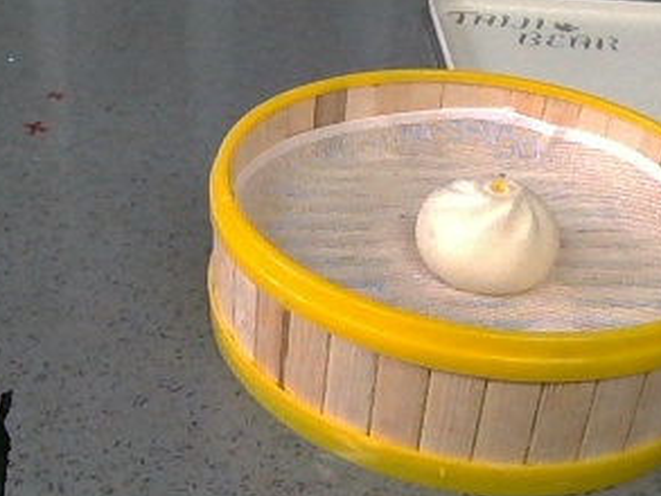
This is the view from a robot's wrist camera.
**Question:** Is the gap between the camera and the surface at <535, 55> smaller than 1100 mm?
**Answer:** Yep.

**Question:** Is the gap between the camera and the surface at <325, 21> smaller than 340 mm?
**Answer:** Nope.

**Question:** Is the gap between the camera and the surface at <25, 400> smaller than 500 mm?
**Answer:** Yep.

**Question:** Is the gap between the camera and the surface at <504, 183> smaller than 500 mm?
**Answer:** Yep.

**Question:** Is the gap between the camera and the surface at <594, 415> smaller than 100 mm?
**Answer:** Nope.

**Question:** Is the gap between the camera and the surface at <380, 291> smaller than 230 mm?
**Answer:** Nope.

